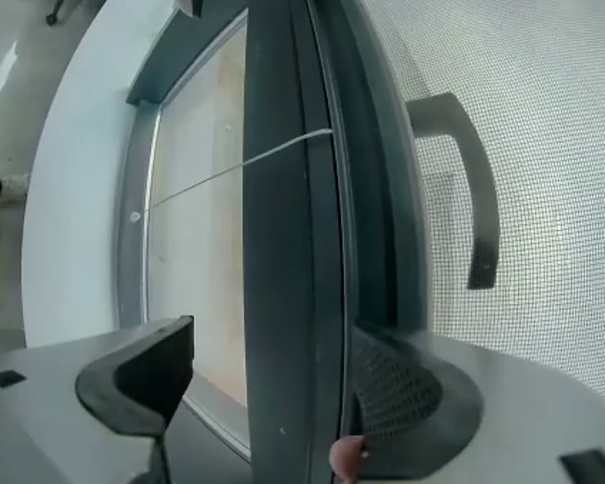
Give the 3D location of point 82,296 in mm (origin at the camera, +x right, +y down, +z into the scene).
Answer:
(-666, 195, 458)

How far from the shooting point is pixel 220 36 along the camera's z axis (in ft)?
1.186

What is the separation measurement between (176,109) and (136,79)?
164 mm

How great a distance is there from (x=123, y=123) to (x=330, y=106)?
80.2 cm

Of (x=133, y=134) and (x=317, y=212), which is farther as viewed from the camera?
(x=133, y=134)

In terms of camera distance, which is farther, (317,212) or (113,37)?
(113,37)

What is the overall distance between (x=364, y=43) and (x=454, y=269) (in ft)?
0.532

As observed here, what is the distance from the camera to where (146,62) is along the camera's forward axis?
371 millimetres

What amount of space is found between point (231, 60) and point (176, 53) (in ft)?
0.604

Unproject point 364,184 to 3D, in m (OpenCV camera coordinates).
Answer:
(0.031, -0.028, 0.105)

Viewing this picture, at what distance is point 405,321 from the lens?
9.3 centimetres

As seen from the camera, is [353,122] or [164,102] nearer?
[353,122]

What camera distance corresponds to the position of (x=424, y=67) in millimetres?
145

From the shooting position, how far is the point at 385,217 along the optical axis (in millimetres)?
102

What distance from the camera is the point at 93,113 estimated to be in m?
0.435

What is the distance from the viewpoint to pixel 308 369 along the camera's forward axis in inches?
5.04

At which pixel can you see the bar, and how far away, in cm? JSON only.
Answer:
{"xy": [291, 206], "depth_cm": 13.7}

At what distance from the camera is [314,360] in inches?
4.89
